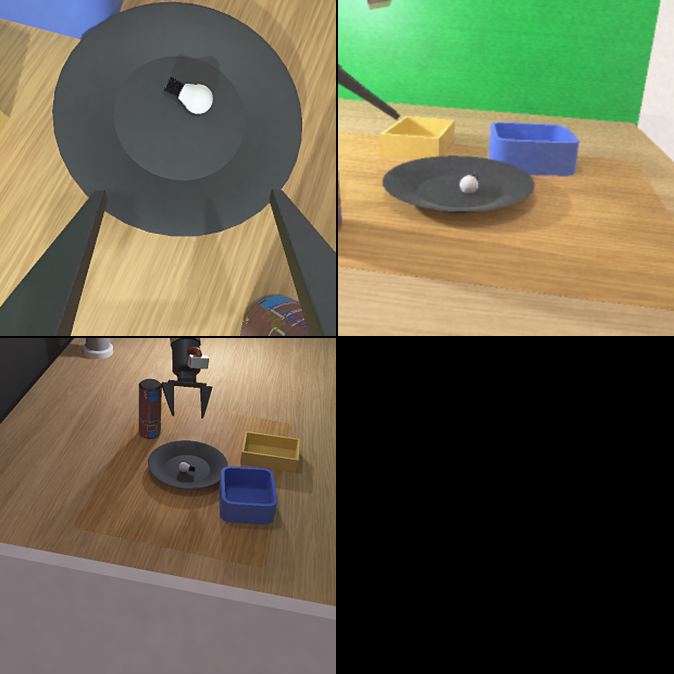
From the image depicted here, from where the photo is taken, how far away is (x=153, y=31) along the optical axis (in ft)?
0.705

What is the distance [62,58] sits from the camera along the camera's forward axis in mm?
217

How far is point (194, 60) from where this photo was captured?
0.728 feet

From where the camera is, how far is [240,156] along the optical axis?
0.206 meters

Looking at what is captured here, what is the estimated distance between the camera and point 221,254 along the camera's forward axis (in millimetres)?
196

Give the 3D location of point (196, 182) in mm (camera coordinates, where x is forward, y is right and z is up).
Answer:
(200, 20, -10)

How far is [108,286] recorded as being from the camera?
7.34 inches

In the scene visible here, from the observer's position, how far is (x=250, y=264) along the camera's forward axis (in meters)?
0.197

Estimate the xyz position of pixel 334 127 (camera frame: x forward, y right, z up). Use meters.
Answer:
(0.224, 0.137, 0.033)

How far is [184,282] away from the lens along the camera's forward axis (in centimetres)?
19.1

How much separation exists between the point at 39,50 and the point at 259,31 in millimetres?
181

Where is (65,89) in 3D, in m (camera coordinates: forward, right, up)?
(0.194, -0.070, 0.054)

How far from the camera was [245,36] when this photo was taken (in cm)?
21.6
